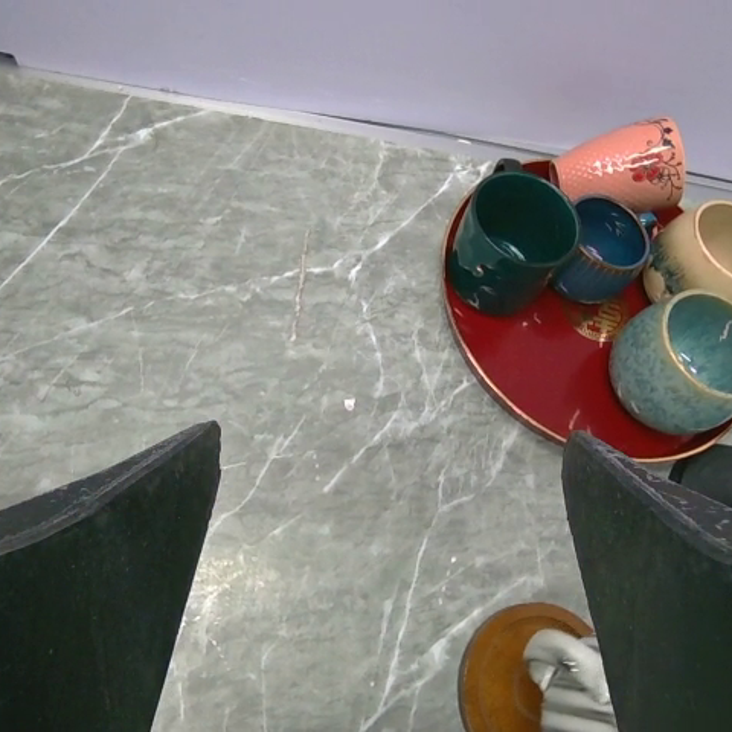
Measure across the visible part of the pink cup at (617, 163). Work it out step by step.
Actual size ≈ 6.8 cm
Endpoints: (611, 132), (626, 207)
Size in the image = √((626 − 611)² + (207 − 132)²) = 76 px
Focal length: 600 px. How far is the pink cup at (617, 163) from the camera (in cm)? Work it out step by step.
Distance = focal length × actual size ÷ size in the image = 600 × 6.8 ÷ 76 = 53.7 cm
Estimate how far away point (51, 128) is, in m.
0.487
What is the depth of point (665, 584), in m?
0.087
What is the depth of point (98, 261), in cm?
44.8
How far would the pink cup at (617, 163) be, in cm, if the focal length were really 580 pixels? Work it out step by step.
Distance = focal length × actual size ÷ size in the image = 580 × 6.8 ÷ 76 = 51.9 cm
